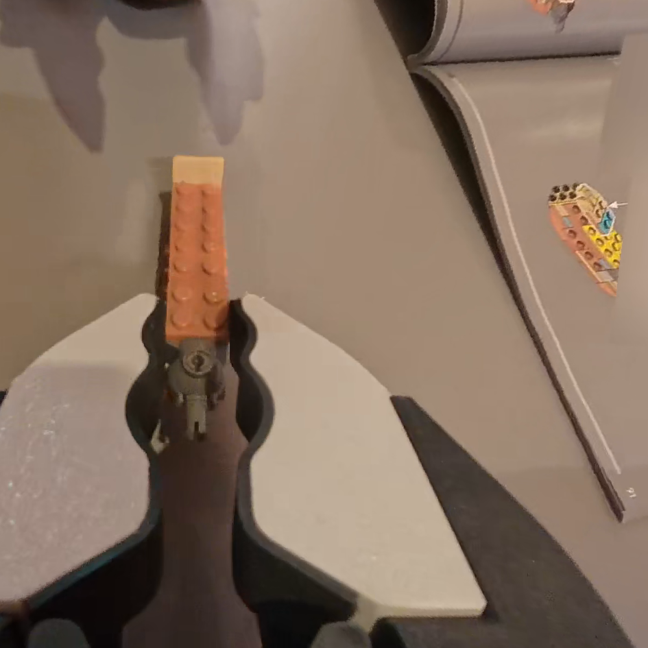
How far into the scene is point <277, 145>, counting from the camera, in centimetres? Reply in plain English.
Seen from the camera, point <277, 145> lies at a depth of 21.7 centimetres.
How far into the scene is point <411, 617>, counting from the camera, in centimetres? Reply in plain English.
Seen from the camera, point <411, 617> lies at a depth of 6.6 centimetres.
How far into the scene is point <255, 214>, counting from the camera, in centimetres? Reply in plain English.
Seen from the camera, point <255, 214> lies at a depth of 20.1 centimetres.
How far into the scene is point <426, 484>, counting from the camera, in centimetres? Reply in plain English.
Seen from the camera, point <426, 484> lies at a depth of 8.4 centimetres.
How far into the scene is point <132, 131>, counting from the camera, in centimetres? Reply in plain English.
Seen from the camera, point <132, 131> lies at a depth of 19.6 centimetres.
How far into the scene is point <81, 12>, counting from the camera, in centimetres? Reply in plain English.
Seen from the camera, point <81, 12> lies at a depth of 20.9 centimetres.
